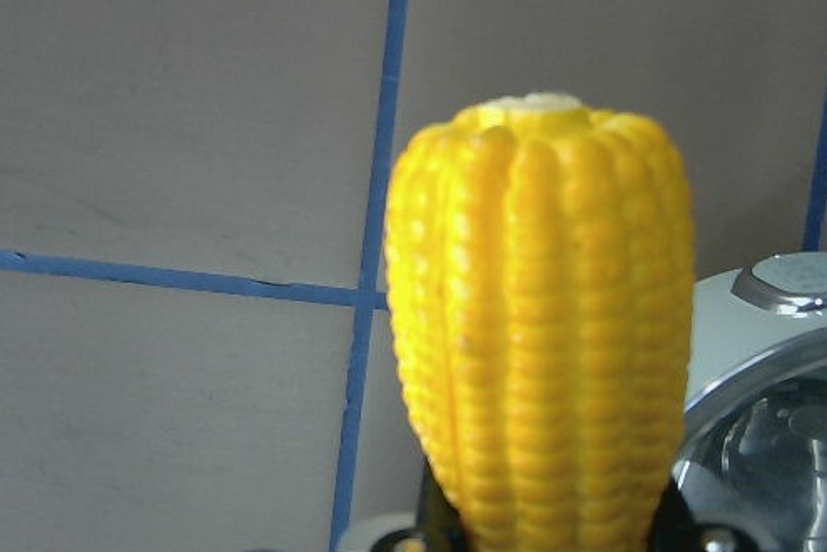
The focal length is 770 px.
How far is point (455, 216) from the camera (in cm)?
11.1
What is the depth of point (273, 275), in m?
0.425
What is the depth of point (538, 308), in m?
0.111
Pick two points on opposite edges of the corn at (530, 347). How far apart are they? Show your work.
Physical size ≈ 4.8 cm
Edge pixels: (395, 347), (689, 347)
Apparent size = 689 - 395 = 294 px
